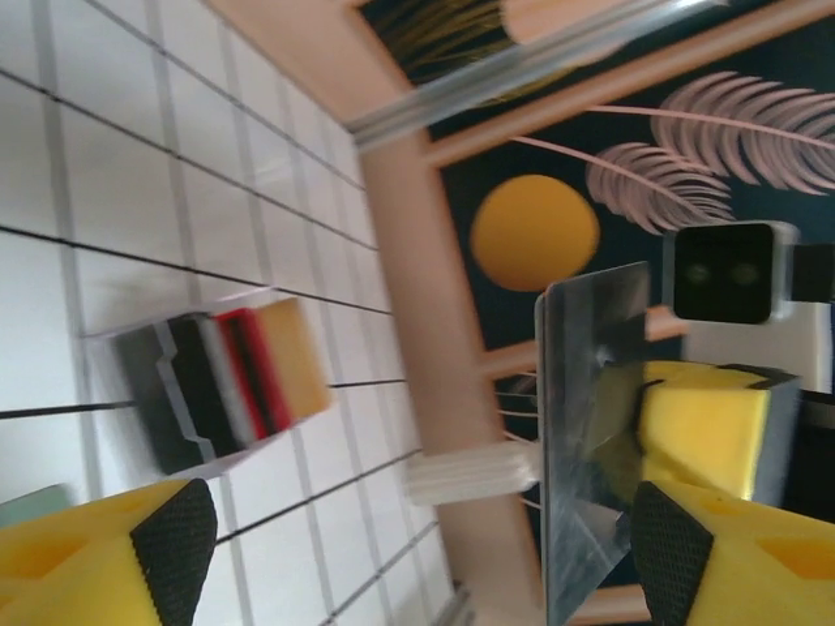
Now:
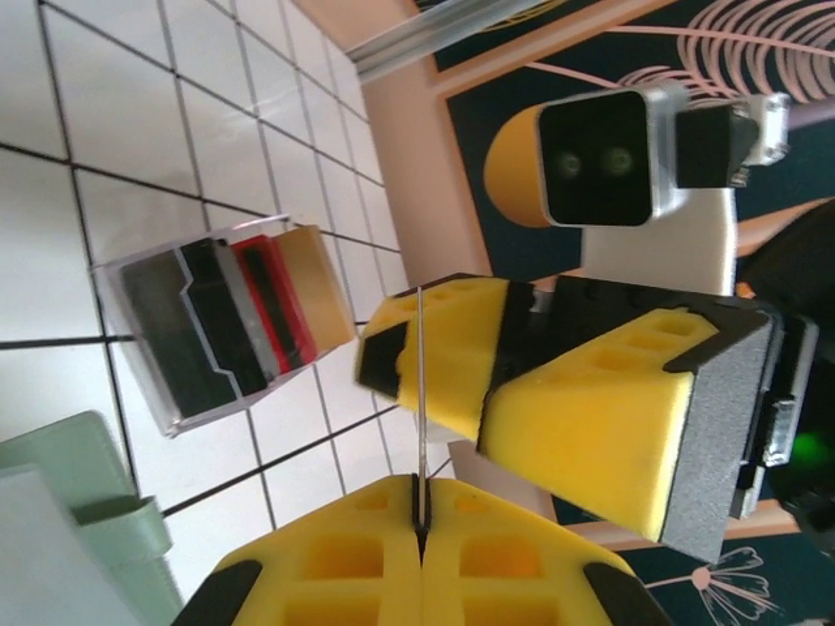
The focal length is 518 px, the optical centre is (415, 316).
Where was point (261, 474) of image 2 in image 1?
[233, 540]
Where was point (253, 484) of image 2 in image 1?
[223, 551]
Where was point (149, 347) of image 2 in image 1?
[134, 414]
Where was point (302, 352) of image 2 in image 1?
[276, 419]
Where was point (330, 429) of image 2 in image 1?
[308, 493]
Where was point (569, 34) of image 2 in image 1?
[553, 111]
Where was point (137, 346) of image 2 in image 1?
[122, 413]
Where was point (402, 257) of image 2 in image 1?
[393, 319]
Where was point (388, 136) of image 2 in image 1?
[382, 202]
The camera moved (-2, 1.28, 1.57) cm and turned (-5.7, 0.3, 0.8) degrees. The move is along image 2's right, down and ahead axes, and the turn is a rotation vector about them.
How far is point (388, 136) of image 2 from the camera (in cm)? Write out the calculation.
Match in image 1: (382, 202)
Lens distortion: small
Without the rotation = (382, 202) rotated by (5.7, -0.3, -0.8) degrees = (376, 147)
Disparity in x = 376 − 388 = -12 px
Pixels from centre = 376 − 415 = -39 px
Depth = (focal length × move right − pixels from centre × move ahead) / disparity = (518 × (-2) − (-39) × 1.57) / (-12) = (-1036 − (-61.23)) / (-12) = -974.77 / (-12) = 81.2 cm
